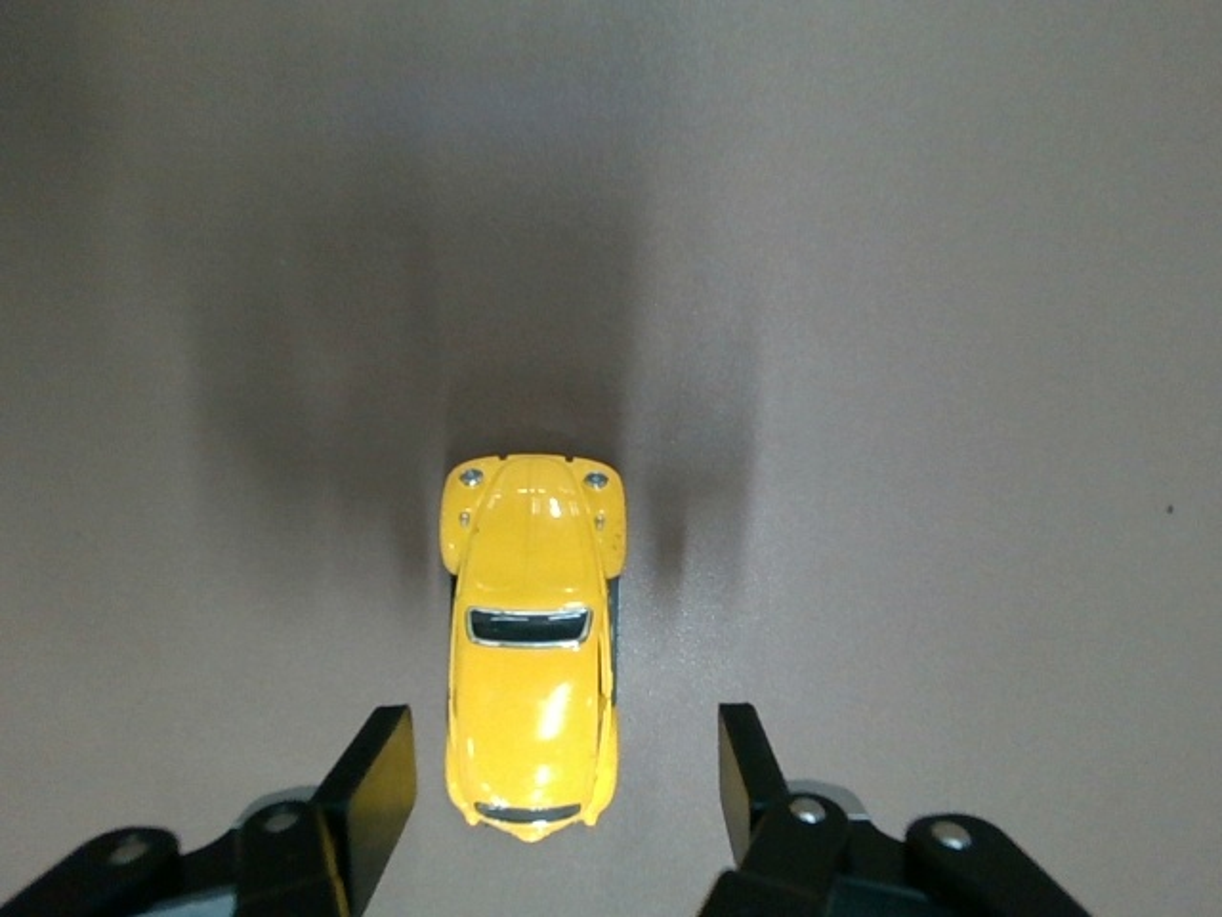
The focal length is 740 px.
How long is the car at its longest point? Round it. I'd say 9 cm.
9.1 cm of clearance, enough for the car? yes
Let me know the depth of the car. Round it. Around 16 cm.
